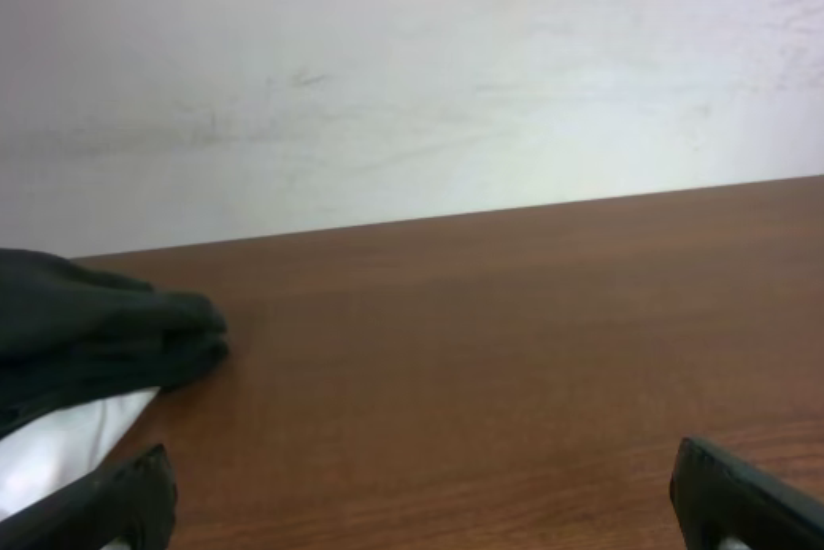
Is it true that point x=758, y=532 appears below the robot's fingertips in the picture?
yes
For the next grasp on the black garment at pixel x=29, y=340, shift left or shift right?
left
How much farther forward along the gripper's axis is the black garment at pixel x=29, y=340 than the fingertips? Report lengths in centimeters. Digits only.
15.9
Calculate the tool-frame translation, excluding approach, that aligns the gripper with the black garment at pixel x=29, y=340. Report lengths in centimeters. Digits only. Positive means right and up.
[-21.1, -7.4]
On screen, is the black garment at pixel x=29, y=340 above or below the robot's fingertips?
above
